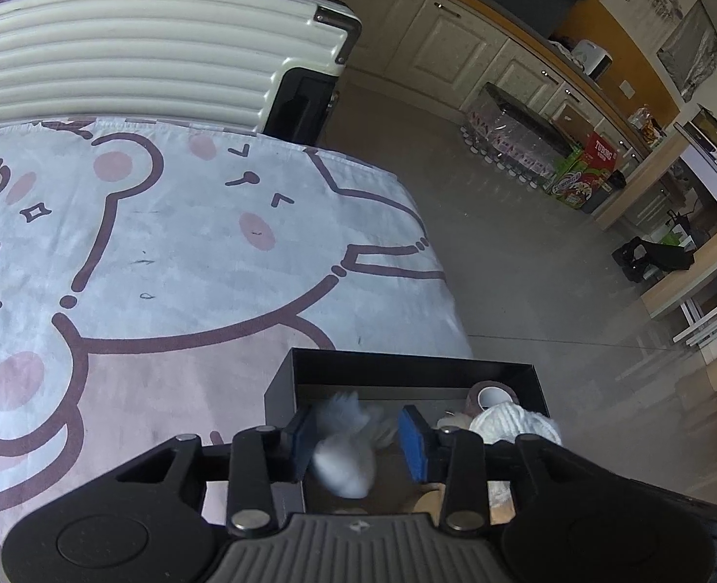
Operator: In terms of distance to the camera, which is greater: the surface at (73, 393) or the surface at (149, 59)?
Robot: The surface at (149, 59).
Operator: the black open box seen at (407, 363) or the white ribbed suitcase seen at (140, 55) nearer to camera
Robot: The black open box.
Operator: Please compare the bear-print sheet seen at (163, 265) and the surface at (140, 154) and say which is nearer to the camera.
Robot: The bear-print sheet seen at (163, 265).
